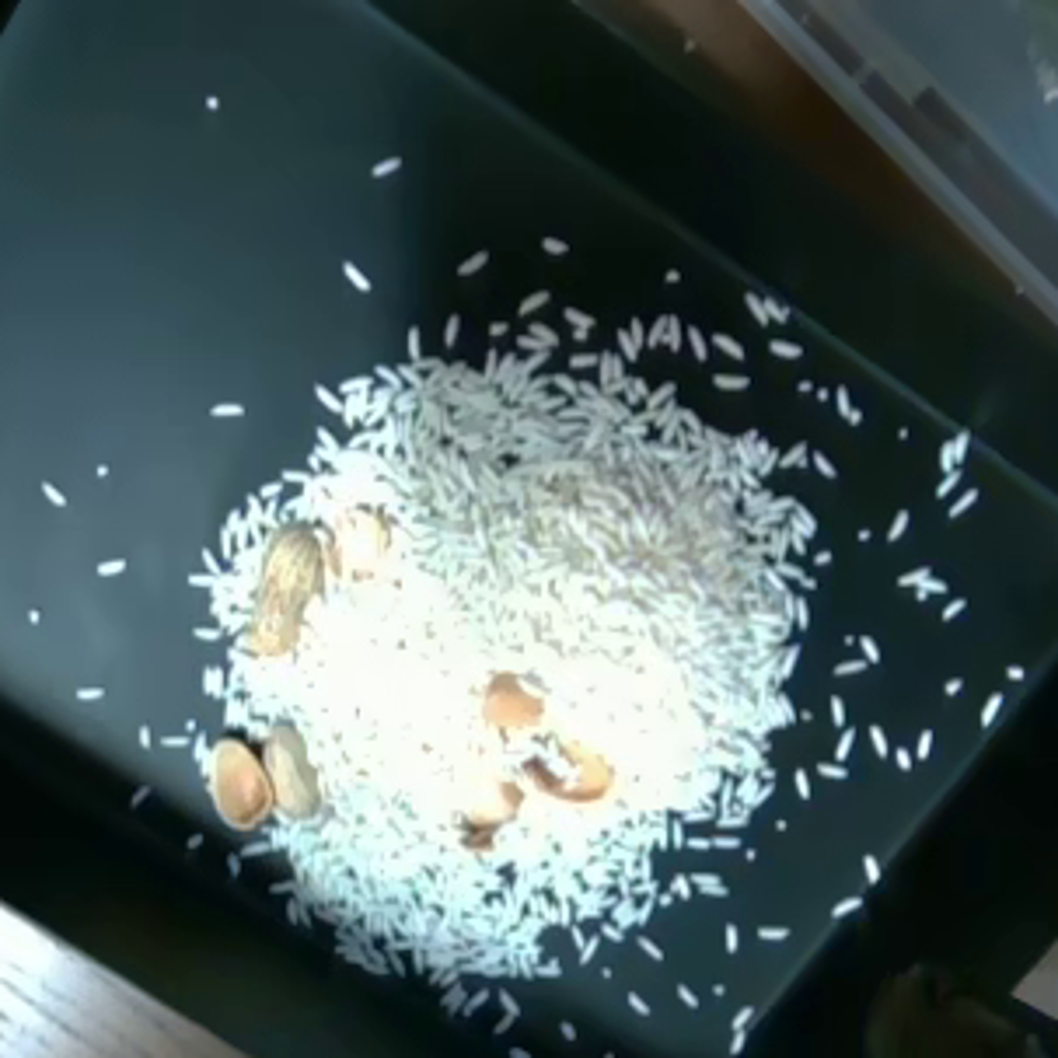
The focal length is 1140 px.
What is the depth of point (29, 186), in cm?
22.5
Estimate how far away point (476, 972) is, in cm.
25.5
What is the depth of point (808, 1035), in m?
0.247
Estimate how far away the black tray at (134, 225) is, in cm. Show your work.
Physical size ≈ 18.8 cm
Edges: (146, 985), (698, 102)
Size in pixels = √((698 - 146)² + (985 - 102)²) = 1041 px
Distance from the camera = focal length × physical size / size in pixels = 1140 × 18.8 / 1041 = 20.6 cm
